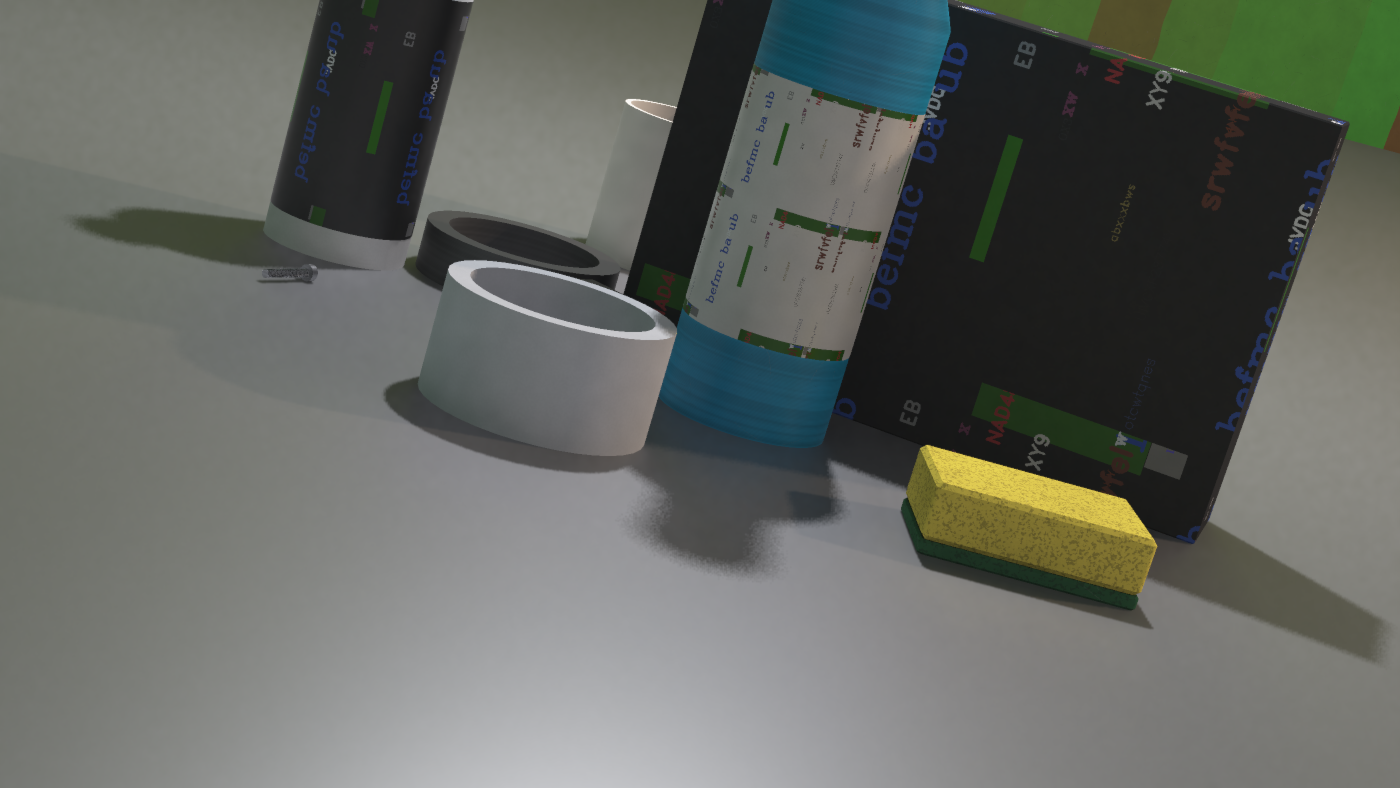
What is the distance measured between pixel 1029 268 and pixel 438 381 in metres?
0.291

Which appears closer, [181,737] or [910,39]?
[181,737]

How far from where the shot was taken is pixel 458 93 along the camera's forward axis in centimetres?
173.6

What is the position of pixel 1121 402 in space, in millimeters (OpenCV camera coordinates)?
(188, 4, 1032)

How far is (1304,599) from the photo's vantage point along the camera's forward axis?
3.258 ft

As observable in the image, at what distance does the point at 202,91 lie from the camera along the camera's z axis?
142.5cm

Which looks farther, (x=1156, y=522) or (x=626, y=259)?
(x=626, y=259)

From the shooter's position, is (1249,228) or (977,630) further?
(1249,228)

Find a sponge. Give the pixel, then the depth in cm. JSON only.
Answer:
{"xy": [1027, 527], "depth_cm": 88.8}

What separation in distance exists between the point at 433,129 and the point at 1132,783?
518 millimetres

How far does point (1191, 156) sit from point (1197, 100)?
0.96 inches

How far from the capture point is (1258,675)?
0.863 meters

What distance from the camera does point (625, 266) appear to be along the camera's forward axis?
4.155 ft

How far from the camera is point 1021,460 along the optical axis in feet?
3.444

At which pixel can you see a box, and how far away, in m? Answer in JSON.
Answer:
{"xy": [1047, 254], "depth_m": 1.033}

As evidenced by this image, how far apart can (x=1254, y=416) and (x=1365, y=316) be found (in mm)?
678

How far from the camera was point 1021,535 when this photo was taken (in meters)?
0.888

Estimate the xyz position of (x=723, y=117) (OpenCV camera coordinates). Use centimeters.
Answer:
(1.1, -12.8, 107.3)

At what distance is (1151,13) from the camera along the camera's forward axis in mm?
4570
